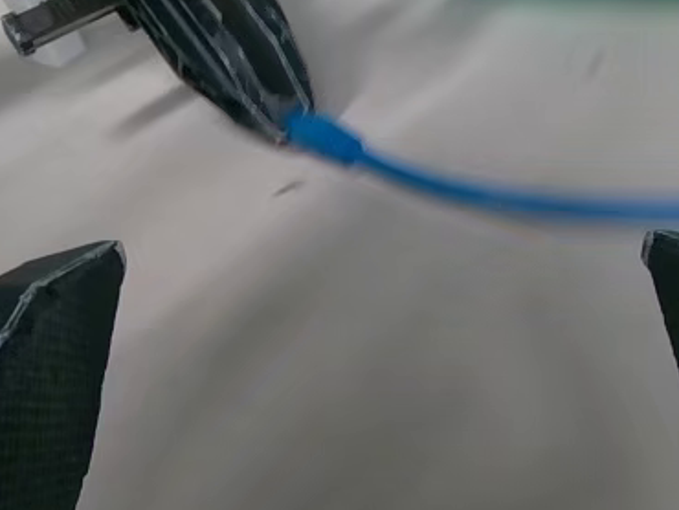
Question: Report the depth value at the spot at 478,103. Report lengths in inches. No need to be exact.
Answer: Roughly 9 in.

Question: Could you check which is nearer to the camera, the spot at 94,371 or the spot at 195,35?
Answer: The spot at 94,371.

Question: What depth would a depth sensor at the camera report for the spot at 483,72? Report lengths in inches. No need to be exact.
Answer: Roughly 9 in.

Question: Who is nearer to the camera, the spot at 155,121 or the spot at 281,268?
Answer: The spot at 281,268.

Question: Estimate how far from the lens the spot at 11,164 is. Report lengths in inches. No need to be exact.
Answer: Roughly 10 in.

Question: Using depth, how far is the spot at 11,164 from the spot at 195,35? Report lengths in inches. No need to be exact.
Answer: Roughly 3 in.

